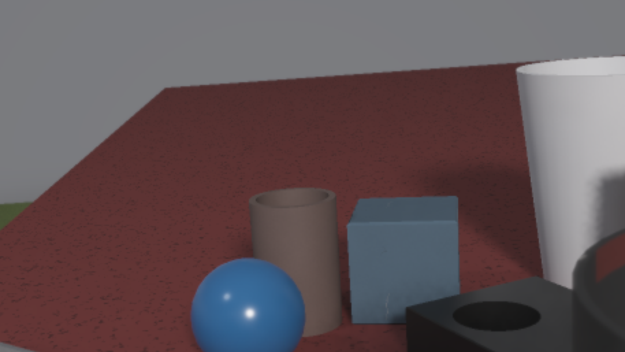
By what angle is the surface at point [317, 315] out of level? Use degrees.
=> 89
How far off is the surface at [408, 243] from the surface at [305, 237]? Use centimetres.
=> 4.2
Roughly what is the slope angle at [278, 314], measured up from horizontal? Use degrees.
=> 74
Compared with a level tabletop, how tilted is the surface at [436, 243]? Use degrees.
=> 90
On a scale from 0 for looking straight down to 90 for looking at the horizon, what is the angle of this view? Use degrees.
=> 78
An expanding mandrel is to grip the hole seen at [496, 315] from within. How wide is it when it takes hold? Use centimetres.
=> 3.1
